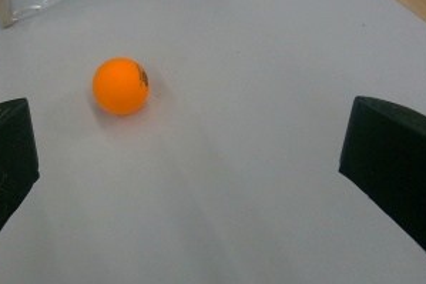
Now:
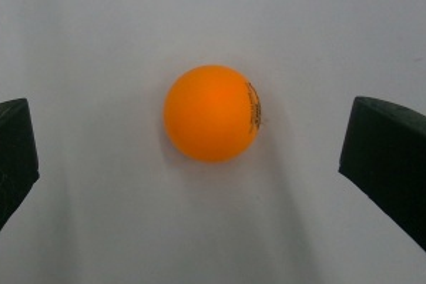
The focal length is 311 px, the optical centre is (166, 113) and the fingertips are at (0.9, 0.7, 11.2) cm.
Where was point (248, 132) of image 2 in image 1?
[139, 85]
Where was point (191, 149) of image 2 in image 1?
[111, 103]
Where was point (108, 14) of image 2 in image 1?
[54, 52]
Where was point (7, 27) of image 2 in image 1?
out of view
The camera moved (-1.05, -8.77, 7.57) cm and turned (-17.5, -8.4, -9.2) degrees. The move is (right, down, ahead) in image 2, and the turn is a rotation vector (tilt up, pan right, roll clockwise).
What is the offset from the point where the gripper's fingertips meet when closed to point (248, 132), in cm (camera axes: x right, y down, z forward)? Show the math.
Match in image 1: (139, 85)
Lens distortion: small
With the camera's turn undone = (139, 85) rotated by (17.5, 8.4, 9.2) degrees = (198, -17)
Shift in y = -17 - 132 = -149 px
Pixels from centre = -17 - 113 = -130 px
Depth = (focal length × move down - pixels from centre × move ahead) / shift = (311 × (-8.77) - (-130) × 7.57) / (-149) = (-2727.47 - (-984.1)) / (-149) = -1743.37 / (-149) = 11.7 cm
Right of the camera = (x - centre x) × depth / focal length = (248 - 166) × 11.7 / 311 = 3.1 cm
Down from the camera = (y - centre y) × depth / focal length = (132 - 113) × 11.7 / 311 = 0.7 cm
From the fingertips = (right, down, depth) - fingertips = (3.1, 0.7, 11.7) - (0.9, 0.7, 11.2) = (2.2, 0.0, 0.5) cm
If I closed now, would that point be between the fingertips? maybe
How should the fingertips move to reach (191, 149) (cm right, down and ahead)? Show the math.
Match in image 1: (111, 103)
Lens distortion: small
With the camera's turn undone = (111, 103) rotated by (17.5, 8.4, 9.2) degrees = (166, -1)
Shift in y = -1 - 149 = -150 px
Pixels from centre = -1 - 113 = -114 px
Depth = (focal length × move down - pixels from centre × move ahead) / shift = (311 × (-8.77) - (-114) × 7.57) / (-150) = (-2727.47 - (-862.98)) / (-150) = -1864.49 / (-150) = 12.4 cm
Right of the camera = (x - centre x) × depth / focal length = (191 - 166) × 12.4 / 311 = 1.0 cm
Down from the camera = (y - centre y) × depth / focal length = (149 - 113) × 12.4 / 311 = 1.4 cm
From the fingertips = (right, down, depth) - fingertips = (1.0, 1.4, 12.4) - (0.9, 0.7, 11.2) = (0.1, 0.7, 1.2) cm
If I closed now, would that point be between the fingertips? maybe
